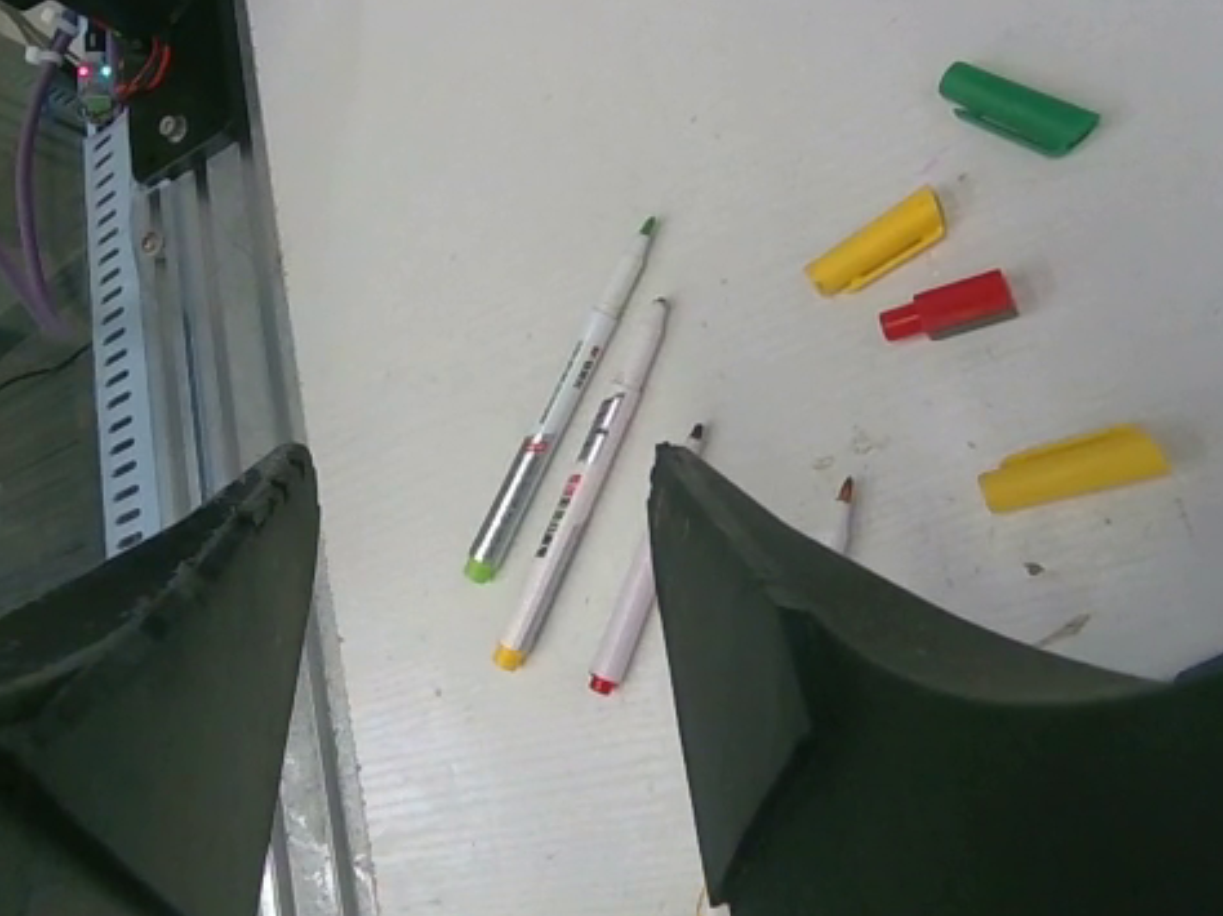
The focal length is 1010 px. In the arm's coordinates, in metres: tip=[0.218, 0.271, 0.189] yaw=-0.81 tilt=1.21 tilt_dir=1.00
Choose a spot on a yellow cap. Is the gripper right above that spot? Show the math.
Yellow cap: pixel (912, 225)
Where the gripper would land: (800, 539)
Gap right in the image ≈ 0.040 m
Gap up in the image ≈ 0.085 m
Image right, in the arm's axes = (cos(yaw), sin(yaw)) = (cos(-0.81), sin(-0.81)) = (0.689, -0.724)
Image up, in the arm's axes = (-sin(yaw), cos(yaw)) = (0.724, 0.689)
Move = gap right × image right + gap up × image up = 0.040 × (0.689, -0.724) + 0.085 × (0.724, 0.689) = (0.089, 0.030) m
Goal = tip + move = (0.218, 0.271) + (0.089, 0.030) = (0.307, 0.301) m
Distance to move = √(0.089² + 0.030²) = 0.094 m
Lined up (within 0.02 m)? 0.094 ≥ 0.02, so no
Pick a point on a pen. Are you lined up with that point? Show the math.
Pen: pixel (509, 507)
Where the gripper would land: (800, 539)
Gap right in the image ≈ -0.095 m
Gap up in the image ≈ 0.013 m
Image right, in the arm's axes = (cos(yaw), sin(yaw)) = (cos(-0.81), sin(-0.81)) = (0.689, -0.724)
Image up, in the arm's axes = (-sin(yaw), cos(yaw)) = (0.724, 0.689)
Move = gap right × image right + gap up × image up = -0.095 × (0.689, -0.724) + 0.013 × (0.724, 0.689) = (-0.056, 0.078) m
Goal = tip + move = (0.218, 0.271) + (-0.056, 0.078) = (0.162, 0.349) m
Distance to move = √((-0.056)² + 0.078²) = 0.096 m
Lined up (within 0.02 m)? 0.096 ≥ 0.02, so no
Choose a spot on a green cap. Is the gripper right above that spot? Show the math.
Green cap: pixel (992, 101)
Where the gripper would land: (800, 539)
Gap right in the image ≈ 0.064 m
Gap up in the image ≈ 0.118 m
Image right, in the arm's axes = (cos(yaw), sin(yaw)) = (cos(-0.81), sin(-0.81)) = (0.689, -0.724)
Image up, in the arm's axes = (-sin(yaw), cos(yaw)) = (0.724, 0.689)
Move = gap right × image right + gap up × image up = 0.064 × (0.689, -0.724) + 0.118 × (0.724, 0.689) = (0.130, 0.035) m
Goal = tip + move = (0.218, 0.271) + (0.130, 0.035) = (0.348, 0.306) m
Distance to move = √(0.130² + 0.035²) = 0.135 m
Lined up (within 0.02 m)? 0.135 ≥ 0.02, so no
